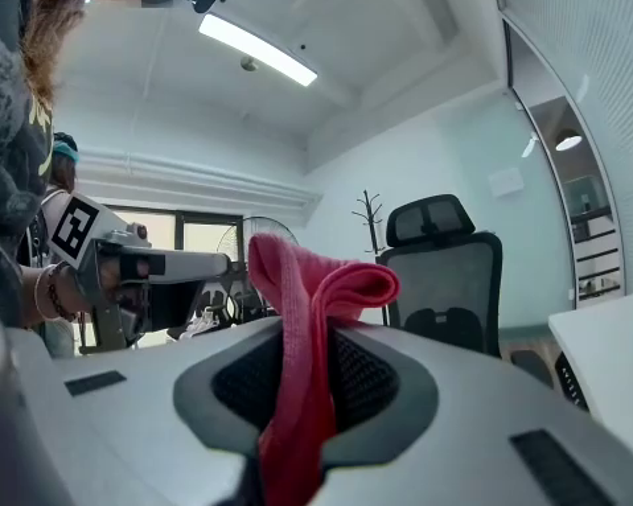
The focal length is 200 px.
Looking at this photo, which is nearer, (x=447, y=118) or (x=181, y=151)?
(x=447, y=118)

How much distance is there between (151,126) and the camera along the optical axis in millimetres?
1678

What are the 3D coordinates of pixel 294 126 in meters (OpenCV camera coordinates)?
(-0.381, -2.132, 2.908)

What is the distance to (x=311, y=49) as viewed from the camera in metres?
1.611

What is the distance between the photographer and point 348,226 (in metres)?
2.612

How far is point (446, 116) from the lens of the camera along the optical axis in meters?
1.601

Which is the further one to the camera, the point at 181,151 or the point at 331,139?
the point at 331,139

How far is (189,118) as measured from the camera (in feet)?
6.536

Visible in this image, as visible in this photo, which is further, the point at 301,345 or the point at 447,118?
the point at 447,118

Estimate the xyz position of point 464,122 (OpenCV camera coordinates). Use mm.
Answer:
(1538, -1271, 1471)

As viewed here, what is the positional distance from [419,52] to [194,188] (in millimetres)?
3505

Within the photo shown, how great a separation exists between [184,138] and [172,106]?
0.522 m

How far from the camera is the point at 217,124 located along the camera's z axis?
7.412 ft

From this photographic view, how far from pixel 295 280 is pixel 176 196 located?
2716mm

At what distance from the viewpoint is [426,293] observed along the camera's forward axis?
0.807m

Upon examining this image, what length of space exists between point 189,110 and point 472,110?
3462 millimetres

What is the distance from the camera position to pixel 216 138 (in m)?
2.259
